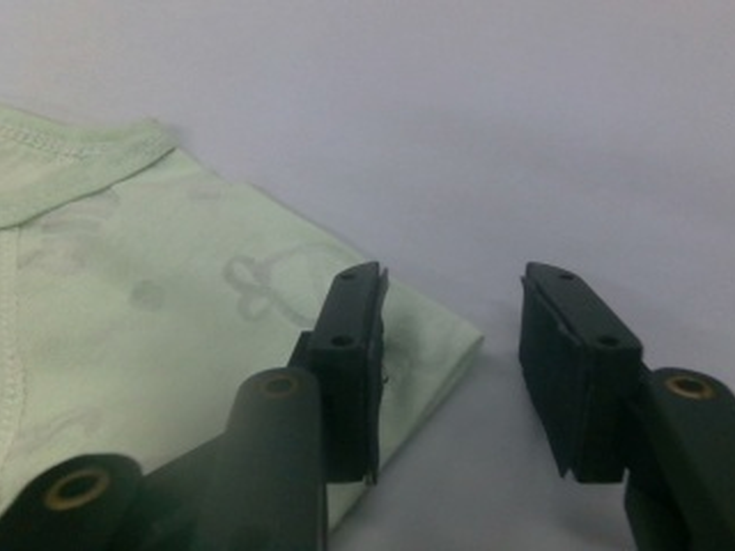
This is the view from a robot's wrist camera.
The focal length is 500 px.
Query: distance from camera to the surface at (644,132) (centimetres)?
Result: Approximately 13.5 centimetres.
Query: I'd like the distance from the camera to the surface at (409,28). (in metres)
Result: Approximately 0.168 metres.
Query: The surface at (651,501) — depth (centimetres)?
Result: Approximately 6.1 centimetres.
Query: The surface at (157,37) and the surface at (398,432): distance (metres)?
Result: Approximately 0.159 metres.
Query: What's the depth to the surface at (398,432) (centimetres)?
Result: Approximately 9.9 centimetres.
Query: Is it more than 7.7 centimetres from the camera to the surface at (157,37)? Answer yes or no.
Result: Yes.
